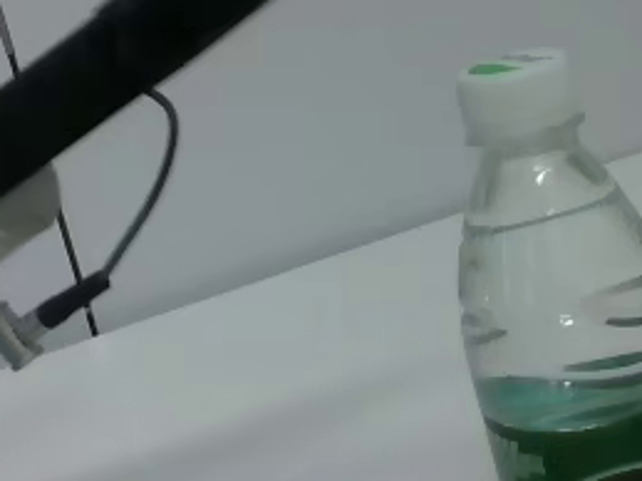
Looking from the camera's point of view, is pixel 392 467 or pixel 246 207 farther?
pixel 246 207

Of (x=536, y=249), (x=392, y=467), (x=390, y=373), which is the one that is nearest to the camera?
(x=536, y=249)

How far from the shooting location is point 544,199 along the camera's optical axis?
15.92 inches

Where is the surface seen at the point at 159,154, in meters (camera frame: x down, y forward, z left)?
(-0.048, 0.846, 0.091)

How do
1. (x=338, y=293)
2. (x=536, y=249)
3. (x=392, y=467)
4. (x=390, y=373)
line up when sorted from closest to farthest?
(x=536, y=249) → (x=392, y=467) → (x=390, y=373) → (x=338, y=293)

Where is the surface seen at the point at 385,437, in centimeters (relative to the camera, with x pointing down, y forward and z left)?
(8.1, 63.2, -2.7)

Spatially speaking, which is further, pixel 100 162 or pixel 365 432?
pixel 100 162

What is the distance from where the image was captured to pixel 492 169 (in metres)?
0.41

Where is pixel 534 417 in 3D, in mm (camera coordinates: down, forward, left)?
(48, 412, -58)

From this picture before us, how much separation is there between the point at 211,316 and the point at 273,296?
36 mm

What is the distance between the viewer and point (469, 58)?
0.88 meters

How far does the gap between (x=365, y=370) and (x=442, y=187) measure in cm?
22.2

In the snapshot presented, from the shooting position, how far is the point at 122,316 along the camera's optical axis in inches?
33.96

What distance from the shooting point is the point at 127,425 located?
0.72 metres

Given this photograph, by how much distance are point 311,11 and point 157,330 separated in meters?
0.20

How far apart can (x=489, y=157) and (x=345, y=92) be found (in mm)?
463

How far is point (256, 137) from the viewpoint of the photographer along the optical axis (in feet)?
2.82

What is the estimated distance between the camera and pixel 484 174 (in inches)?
16.23

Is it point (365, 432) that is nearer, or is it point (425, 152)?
point (365, 432)

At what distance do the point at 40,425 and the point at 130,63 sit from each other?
376 millimetres

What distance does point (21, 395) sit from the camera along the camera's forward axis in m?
0.79

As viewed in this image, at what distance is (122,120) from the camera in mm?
836

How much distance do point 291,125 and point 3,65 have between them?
0.546 ft
